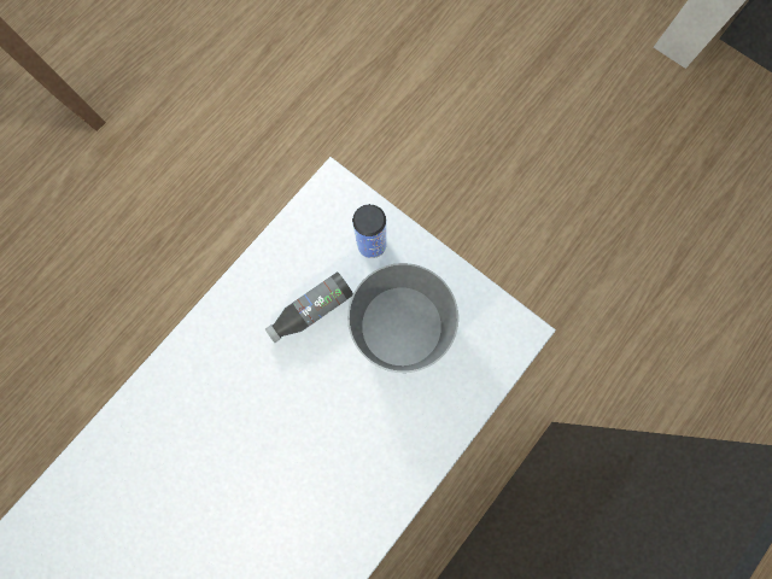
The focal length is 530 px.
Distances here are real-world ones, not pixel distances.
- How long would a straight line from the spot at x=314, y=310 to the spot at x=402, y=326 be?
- ~155 mm
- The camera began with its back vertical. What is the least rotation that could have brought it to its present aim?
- ~78°
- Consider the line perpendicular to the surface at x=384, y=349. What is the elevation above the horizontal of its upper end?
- ~90°
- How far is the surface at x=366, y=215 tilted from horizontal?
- ~1°
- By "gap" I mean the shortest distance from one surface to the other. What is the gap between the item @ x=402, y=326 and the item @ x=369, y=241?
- ~45 mm
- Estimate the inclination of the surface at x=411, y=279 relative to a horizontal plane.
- ~80°
